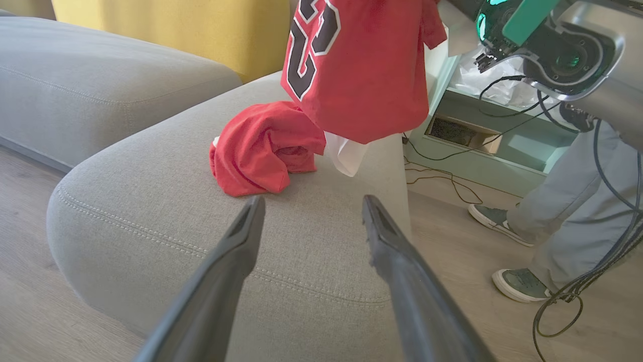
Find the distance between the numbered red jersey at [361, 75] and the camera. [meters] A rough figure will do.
0.23
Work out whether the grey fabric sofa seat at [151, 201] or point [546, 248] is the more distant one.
point [546, 248]
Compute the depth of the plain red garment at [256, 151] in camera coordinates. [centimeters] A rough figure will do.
32
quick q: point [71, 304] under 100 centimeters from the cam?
yes
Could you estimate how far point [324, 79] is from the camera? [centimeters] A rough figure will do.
22
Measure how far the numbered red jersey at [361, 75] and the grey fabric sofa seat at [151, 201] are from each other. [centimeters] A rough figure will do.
30
